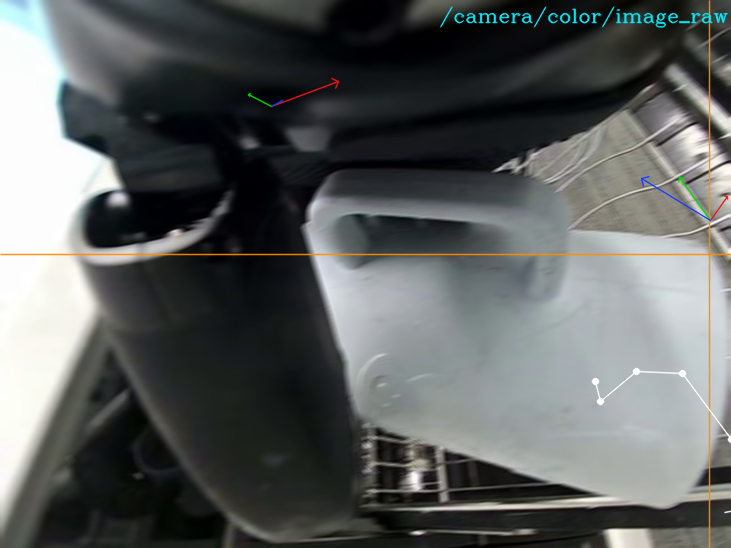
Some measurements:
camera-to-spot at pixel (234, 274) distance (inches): 1.9
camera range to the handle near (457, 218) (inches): 2.8
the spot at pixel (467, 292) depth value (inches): 3.7
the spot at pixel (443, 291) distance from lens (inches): 3.8
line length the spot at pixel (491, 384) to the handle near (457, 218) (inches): 1.7
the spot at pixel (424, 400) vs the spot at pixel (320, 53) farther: spot at pixel (424, 400)
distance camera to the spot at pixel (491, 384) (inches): 3.4
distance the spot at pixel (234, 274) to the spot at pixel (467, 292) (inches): 2.5
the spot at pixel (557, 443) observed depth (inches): 3.2
